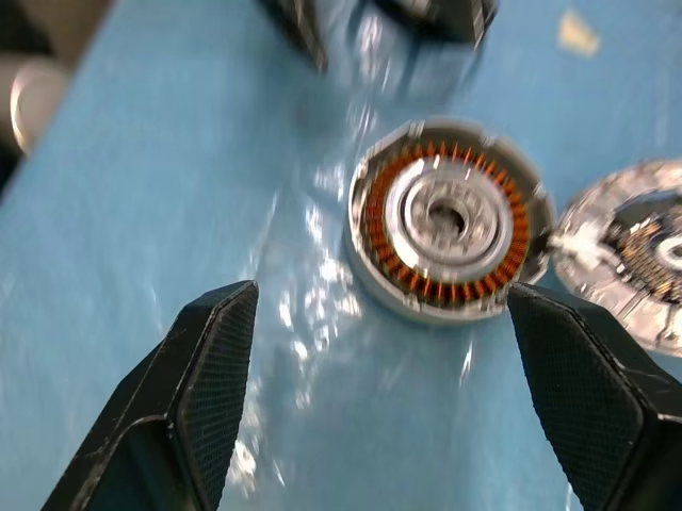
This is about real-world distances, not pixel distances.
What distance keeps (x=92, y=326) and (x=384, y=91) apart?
199 mm

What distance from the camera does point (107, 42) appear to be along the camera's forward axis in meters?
0.248

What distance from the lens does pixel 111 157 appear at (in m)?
0.225

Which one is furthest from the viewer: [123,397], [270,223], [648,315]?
[270,223]

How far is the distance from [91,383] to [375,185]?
0.158m

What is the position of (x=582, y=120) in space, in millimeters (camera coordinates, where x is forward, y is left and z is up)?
(254, -151, 84)

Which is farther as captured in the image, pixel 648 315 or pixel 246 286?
pixel 648 315

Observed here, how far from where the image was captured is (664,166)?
187 millimetres

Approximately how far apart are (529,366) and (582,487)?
0.026m

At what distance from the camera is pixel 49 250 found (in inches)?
8.11

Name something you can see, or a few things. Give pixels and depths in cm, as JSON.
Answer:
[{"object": "housing", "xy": [448, 223], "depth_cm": 19.9}]

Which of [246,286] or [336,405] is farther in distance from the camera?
[336,405]

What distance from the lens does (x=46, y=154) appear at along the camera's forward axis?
22.3cm

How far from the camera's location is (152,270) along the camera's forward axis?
0.207m

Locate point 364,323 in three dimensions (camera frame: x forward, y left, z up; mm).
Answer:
(204, -15, -31)

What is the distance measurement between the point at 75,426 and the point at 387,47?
25.8 centimetres

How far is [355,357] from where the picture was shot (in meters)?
0.199

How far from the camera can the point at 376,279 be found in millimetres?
187
